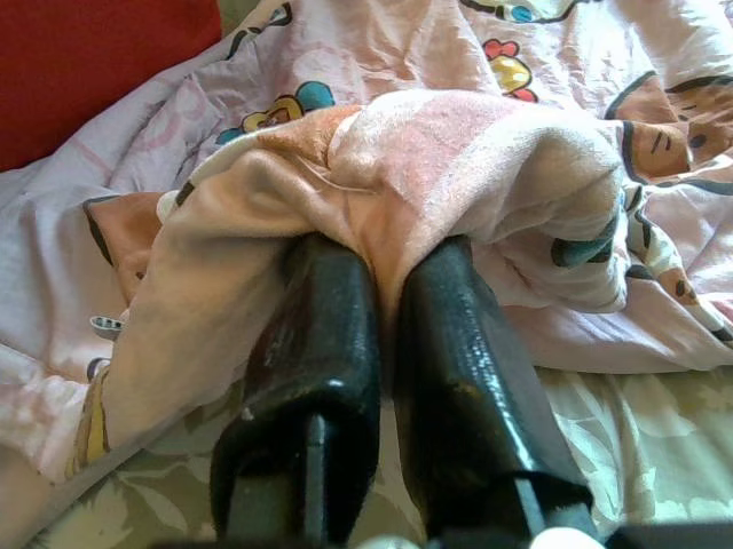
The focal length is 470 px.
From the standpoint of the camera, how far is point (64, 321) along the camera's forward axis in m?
0.319

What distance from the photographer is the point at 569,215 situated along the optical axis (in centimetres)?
9.8

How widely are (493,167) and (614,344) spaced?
0.975 ft

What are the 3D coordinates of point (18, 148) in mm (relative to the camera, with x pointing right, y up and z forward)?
(-319, 113, 427)

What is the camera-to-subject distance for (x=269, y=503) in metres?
0.062

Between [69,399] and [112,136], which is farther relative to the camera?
[112,136]

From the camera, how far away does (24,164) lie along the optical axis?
1.451 ft

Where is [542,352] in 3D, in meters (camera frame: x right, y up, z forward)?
(0.126, -0.058, 0.318)

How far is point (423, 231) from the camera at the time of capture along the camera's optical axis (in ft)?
0.221

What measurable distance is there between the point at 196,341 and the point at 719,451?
35.5 cm

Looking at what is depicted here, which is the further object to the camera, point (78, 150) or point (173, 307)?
point (78, 150)

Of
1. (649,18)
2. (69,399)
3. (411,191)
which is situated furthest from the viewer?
(649,18)

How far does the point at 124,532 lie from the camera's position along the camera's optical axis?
0.300m

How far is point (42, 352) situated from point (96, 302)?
51mm

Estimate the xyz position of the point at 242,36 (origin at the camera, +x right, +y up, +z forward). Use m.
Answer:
(-0.169, 0.329, 0.645)

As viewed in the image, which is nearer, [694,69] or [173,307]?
[173,307]

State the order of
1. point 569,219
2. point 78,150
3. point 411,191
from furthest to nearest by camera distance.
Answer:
point 78,150
point 569,219
point 411,191

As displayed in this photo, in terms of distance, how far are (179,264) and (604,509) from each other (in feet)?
1.018

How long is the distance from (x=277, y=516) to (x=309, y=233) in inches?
1.81

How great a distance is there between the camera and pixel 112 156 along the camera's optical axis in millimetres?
438

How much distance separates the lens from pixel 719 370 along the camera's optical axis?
32.9 centimetres

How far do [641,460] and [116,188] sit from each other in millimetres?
468

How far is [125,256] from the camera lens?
0.309m
